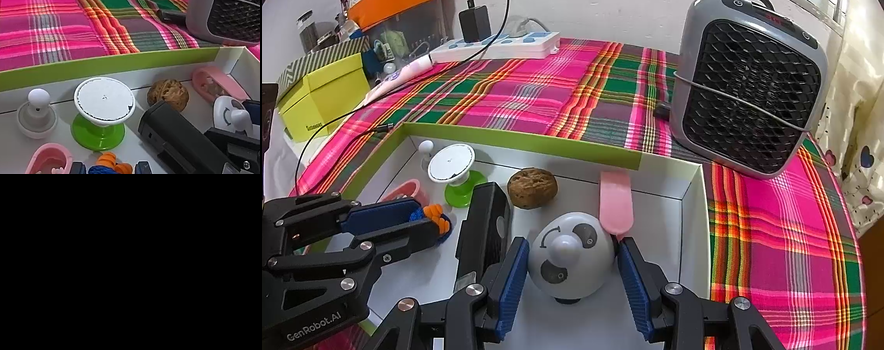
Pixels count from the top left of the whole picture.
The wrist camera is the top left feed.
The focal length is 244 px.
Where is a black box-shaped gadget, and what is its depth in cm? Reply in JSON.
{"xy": [184, 150], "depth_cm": 12.7}
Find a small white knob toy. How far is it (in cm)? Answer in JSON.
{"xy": [37, 114], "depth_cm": 13.3}
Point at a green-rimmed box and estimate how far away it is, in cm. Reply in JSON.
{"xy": [69, 67], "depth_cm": 14.6}
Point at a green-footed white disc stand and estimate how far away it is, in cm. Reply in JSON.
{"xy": [104, 114], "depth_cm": 12.5}
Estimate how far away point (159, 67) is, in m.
0.18
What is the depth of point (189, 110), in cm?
18.0
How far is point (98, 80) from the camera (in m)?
0.14
